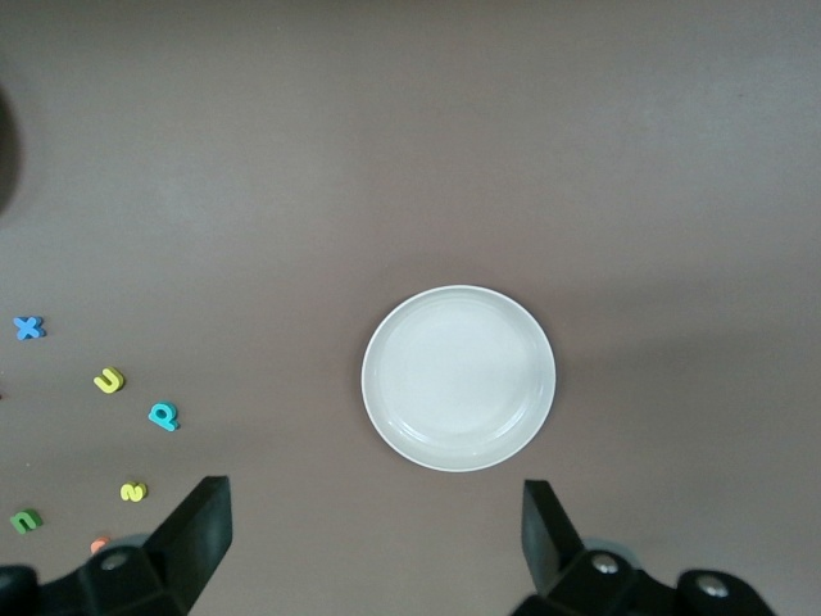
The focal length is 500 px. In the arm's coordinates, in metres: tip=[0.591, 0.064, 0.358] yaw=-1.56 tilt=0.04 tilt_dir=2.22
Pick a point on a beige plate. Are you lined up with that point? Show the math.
Beige plate: at (458, 377)
Spot straight below the gripper: (410, 320)
Error right in the image ≈ 0.050 m
Error up in the image ≈ -0.063 m
Image right, in the arm's axes = (cos(yaw), sin(yaw)) = (cos(-1.56), sin(-1.56)) = (0.011, -1.000)
Image up, in the arm's axes = (-sin(yaw), cos(yaw)) = (1.000, 0.011)
Move = error right × image right + error up × image up = 0.050 × (0.011, -1.000) + (-0.063) × (1.000, 0.011) = (-0.062, -0.051) m
Target = tip + move = (0.591, 0.064) + (-0.062, -0.051) = (0.529, 0.013) m
Length of the move = √((-0.062)² + (-0.051)²) = 0.080 m
Lined up (within 0.02 m)? 0.080 ≥ 0.02, so no
